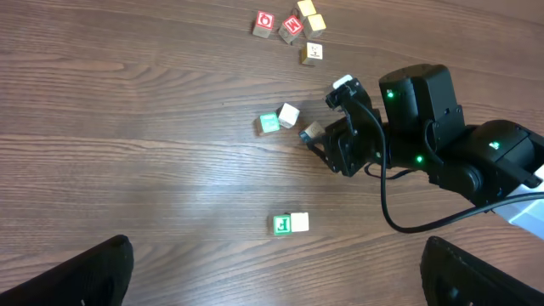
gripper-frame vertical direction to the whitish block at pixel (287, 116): Down.
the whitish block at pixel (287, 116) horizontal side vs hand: Right.
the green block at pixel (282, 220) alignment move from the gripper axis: Right 2 centimeters / down 22 centimeters.
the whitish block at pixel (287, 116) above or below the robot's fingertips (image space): Above.
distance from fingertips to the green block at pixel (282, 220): 36 centimeters.
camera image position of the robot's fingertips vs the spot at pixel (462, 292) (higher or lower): Higher.
